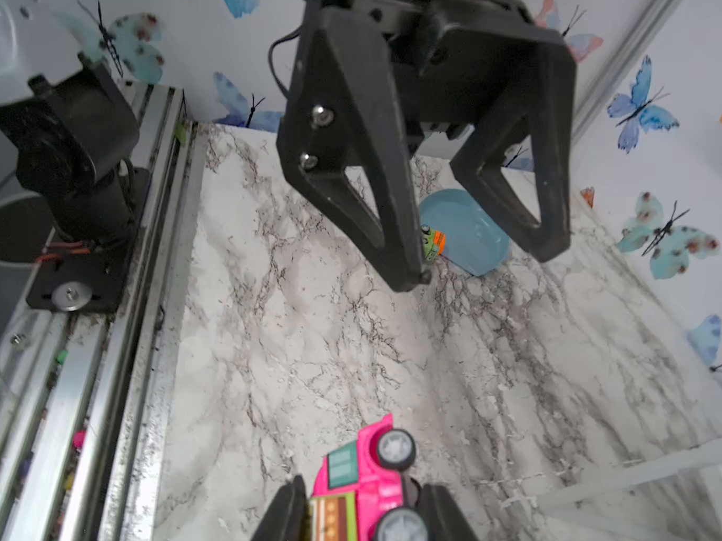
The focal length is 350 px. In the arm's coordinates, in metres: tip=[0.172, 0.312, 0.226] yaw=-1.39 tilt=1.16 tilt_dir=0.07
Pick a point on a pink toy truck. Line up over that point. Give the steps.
Pink toy truck: at (367, 520)
Spot straight below the gripper: (357, 510)
Gap right in the image ≈ -0.001 m
Gap up in the image ≈ -0.005 m
Image right, in the arm's axes = (cos(yaw), sin(yaw)) = (cos(-1.39), sin(-1.39)) = (0.180, -0.984)
Image up, in the arm's axes = (-sin(yaw), cos(yaw)) = (0.984, 0.180)
Move = gap right × image right + gap up × image up = -0.001 × (0.180, -0.984) + (-0.005) × (0.984, 0.180) = (-0.005, 0.000) m
New position = tip + move = (0.172, 0.312) + (-0.005, 0.000) = (0.167, 0.312) m
Length of the move = √((-0.005)² + 0.000²) = 0.005 m
Lined up before moving (within 0.02 m)? 0.005 < 0.02, so yes
